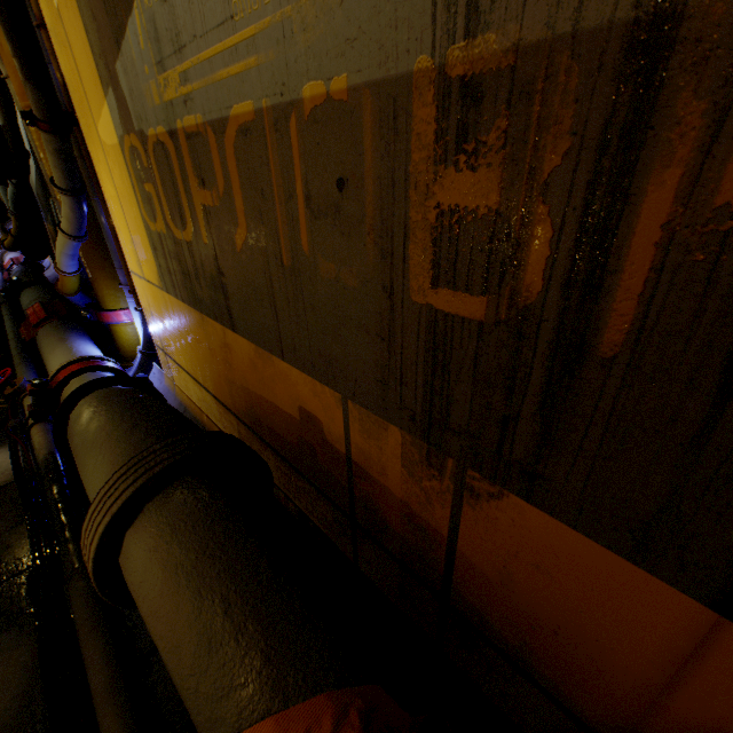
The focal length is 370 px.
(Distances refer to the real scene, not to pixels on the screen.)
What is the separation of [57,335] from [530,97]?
7592 millimetres

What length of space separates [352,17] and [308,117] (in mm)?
380

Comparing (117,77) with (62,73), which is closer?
(117,77)

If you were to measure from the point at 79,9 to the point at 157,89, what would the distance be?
56.7 inches

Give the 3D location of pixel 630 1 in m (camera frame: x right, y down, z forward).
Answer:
(0.54, -0.74, 0.75)

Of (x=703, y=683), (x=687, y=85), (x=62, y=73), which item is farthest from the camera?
(x=62, y=73)

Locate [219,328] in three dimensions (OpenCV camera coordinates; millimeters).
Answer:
(-1274, -332, 3174)

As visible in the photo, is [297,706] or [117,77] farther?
[117,77]

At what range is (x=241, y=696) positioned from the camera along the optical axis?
121 cm

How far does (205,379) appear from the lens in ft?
13.4

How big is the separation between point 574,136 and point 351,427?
1670mm

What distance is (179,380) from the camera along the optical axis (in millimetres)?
5074

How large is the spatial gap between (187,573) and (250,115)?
2095mm

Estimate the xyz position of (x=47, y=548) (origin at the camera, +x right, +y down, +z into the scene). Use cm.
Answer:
(-296, 169, 341)

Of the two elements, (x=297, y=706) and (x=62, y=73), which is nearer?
(x=297, y=706)

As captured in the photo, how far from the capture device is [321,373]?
218 cm

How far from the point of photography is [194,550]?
154cm

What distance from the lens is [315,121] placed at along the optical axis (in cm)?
150

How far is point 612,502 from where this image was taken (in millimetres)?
1151

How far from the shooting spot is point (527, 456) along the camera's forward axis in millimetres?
1322

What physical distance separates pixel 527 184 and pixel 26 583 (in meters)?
4.70

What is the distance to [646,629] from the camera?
1.22 m

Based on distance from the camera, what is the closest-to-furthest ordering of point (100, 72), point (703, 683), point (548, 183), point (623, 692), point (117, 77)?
point (548, 183) → point (703, 683) → point (623, 692) → point (117, 77) → point (100, 72)
